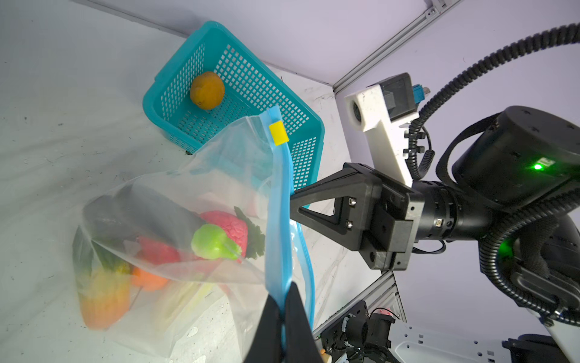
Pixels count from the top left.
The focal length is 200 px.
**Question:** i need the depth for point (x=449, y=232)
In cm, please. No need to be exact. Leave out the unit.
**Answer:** 19

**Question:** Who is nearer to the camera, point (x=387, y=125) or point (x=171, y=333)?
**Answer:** point (x=387, y=125)

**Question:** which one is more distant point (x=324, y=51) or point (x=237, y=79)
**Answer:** point (x=324, y=51)

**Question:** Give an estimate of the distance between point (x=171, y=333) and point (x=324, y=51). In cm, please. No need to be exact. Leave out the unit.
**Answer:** 78

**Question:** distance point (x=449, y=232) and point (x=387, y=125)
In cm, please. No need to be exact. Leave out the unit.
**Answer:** 12

